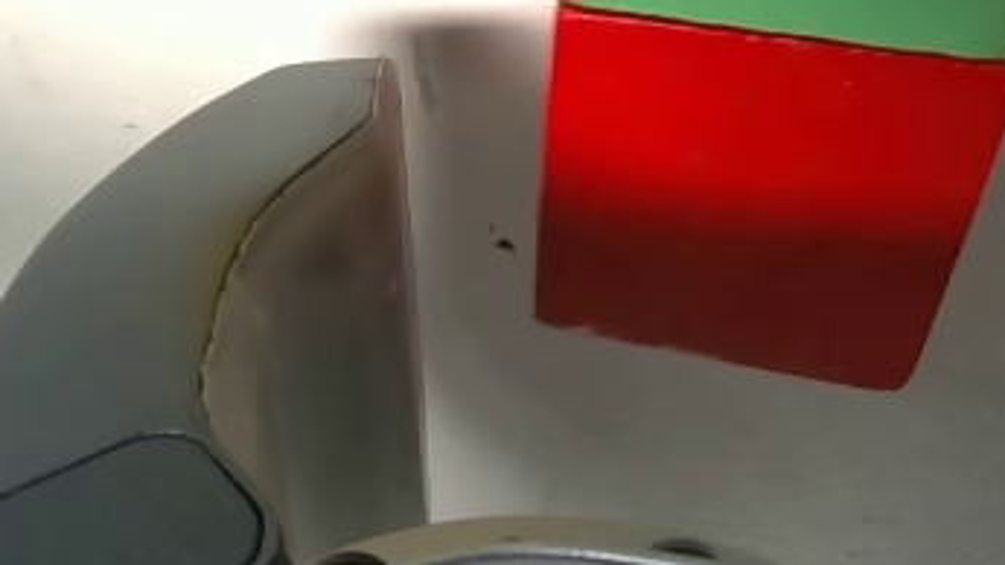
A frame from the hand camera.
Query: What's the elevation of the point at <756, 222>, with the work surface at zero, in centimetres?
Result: 4.1 centimetres
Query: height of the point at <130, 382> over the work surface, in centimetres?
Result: 8.4 centimetres
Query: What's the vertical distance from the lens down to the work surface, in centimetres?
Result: 13.1 centimetres
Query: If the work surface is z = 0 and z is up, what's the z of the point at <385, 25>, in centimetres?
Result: 0.0 centimetres
